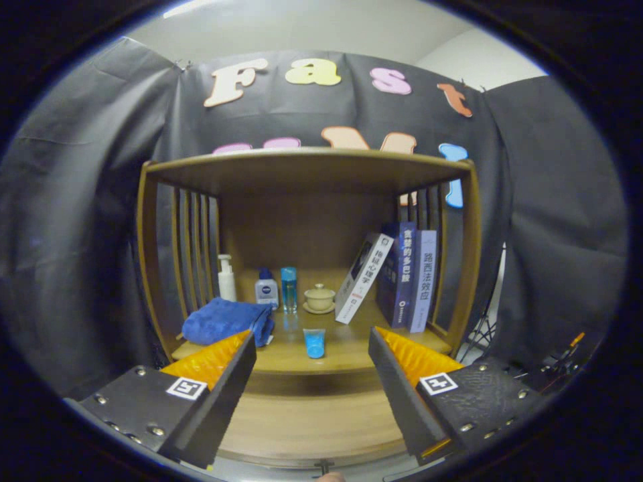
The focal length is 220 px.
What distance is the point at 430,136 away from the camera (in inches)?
28.75

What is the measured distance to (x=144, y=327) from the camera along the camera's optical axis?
53.6cm

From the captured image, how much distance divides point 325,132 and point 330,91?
28.7 centimetres

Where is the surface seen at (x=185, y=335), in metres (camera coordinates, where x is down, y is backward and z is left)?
(0.205, -0.326, 0.260)

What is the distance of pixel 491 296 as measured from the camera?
3.008 ft

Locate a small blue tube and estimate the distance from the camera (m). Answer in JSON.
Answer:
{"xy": [314, 342], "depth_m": 0.356}

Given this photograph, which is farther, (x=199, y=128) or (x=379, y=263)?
(x=199, y=128)

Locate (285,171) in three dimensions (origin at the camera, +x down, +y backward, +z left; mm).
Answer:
(-143, -368, 62)

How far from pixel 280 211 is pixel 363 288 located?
34.0 cm

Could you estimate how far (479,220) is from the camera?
29.4cm

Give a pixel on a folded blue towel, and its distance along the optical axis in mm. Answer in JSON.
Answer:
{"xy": [224, 321], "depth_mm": 361}

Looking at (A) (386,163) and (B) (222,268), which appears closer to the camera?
(A) (386,163)

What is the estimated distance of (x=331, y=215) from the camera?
637 mm

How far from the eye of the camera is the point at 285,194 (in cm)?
61.8

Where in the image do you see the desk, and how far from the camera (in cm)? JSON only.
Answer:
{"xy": [348, 345], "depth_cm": 38.9}

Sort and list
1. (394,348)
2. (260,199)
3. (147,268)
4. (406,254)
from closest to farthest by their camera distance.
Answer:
1. (394,348)
2. (147,268)
3. (406,254)
4. (260,199)

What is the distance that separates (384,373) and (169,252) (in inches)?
30.79

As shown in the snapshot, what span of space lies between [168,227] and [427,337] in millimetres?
851

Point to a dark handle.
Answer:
(321, 464)

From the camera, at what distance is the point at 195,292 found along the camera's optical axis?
44.1 centimetres

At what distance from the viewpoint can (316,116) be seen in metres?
0.690

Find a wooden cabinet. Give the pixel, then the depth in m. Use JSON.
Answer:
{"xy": [308, 168], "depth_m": 0.354}
